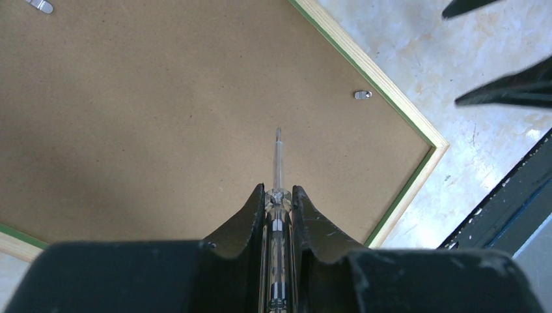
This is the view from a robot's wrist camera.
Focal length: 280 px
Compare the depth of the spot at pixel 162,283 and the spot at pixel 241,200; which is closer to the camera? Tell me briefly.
It's the spot at pixel 162,283.

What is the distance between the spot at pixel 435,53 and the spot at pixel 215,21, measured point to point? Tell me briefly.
Estimated: 264 mm.

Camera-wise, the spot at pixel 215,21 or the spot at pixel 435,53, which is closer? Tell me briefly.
The spot at pixel 215,21 is closest.

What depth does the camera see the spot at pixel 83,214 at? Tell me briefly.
255 mm from the camera.

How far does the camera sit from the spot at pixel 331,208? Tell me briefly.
Roughly 326 mm.

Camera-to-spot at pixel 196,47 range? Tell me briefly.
Roughly 251 mm.

